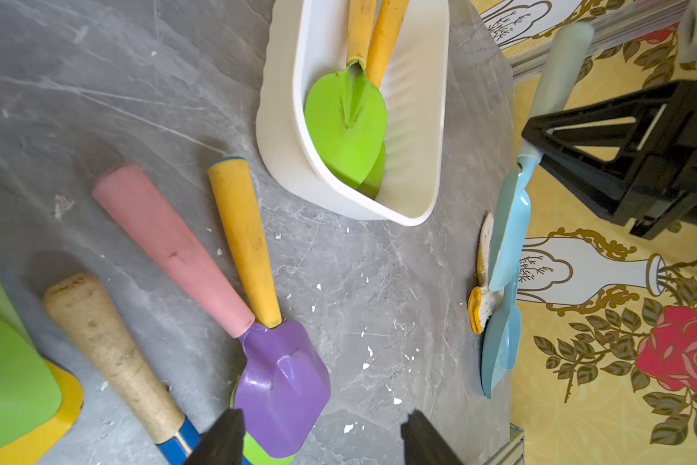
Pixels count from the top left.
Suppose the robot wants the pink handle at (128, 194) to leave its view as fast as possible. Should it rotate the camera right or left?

right

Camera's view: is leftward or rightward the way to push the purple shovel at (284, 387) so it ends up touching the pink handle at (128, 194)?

leftward

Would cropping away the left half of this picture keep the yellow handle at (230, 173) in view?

no

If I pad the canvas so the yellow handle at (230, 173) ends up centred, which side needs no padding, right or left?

right

